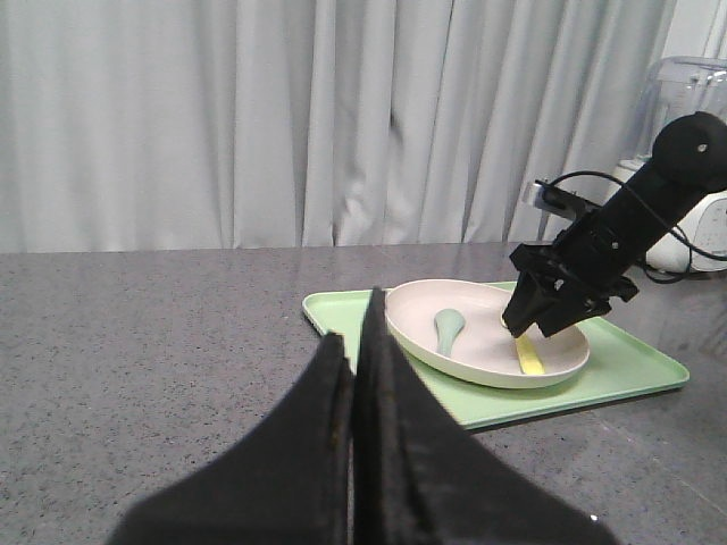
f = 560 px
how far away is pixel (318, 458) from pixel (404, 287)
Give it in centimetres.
61.3
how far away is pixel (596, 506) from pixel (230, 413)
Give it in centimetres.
29.0
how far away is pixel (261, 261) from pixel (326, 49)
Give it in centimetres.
30.8
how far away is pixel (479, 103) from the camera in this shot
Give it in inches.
36.9
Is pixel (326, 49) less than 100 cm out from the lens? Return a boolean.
true
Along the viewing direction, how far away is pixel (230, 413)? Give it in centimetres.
45.8
